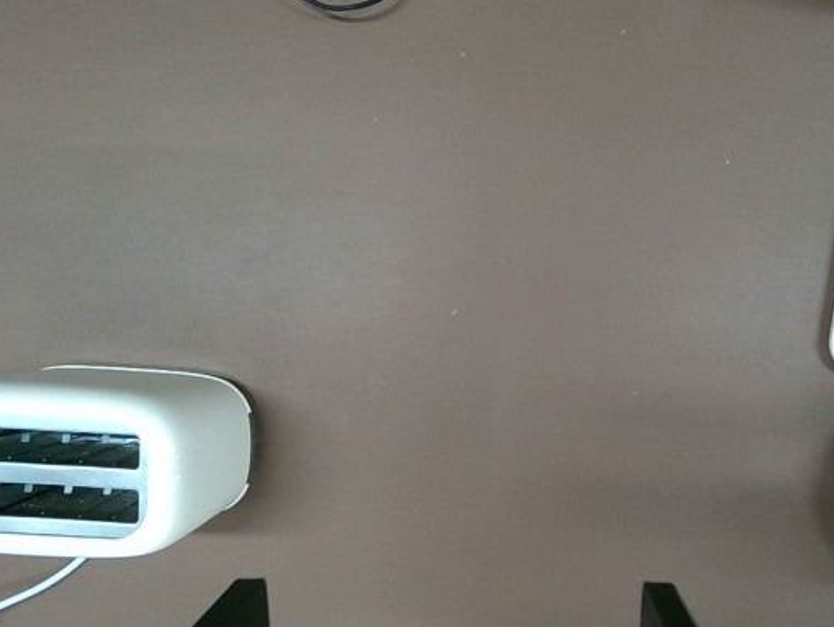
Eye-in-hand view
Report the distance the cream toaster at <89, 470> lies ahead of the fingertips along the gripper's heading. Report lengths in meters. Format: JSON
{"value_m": 0.311}
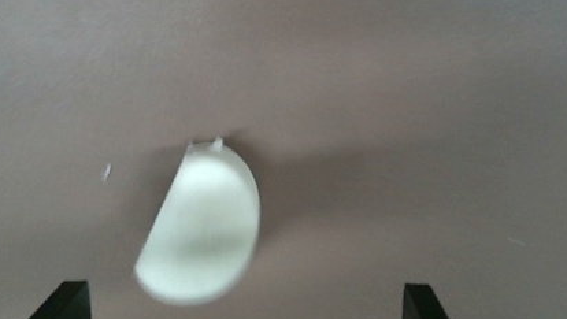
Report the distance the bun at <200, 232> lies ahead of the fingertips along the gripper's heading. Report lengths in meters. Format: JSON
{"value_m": 0.052}
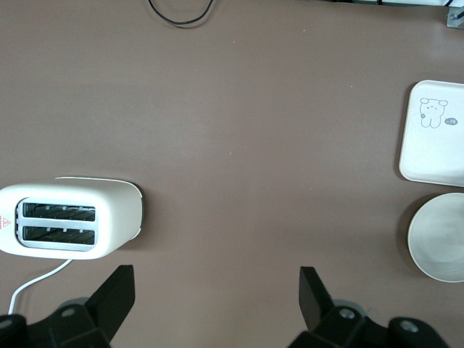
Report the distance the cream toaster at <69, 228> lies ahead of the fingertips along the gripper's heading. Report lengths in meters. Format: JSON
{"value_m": 0.322}
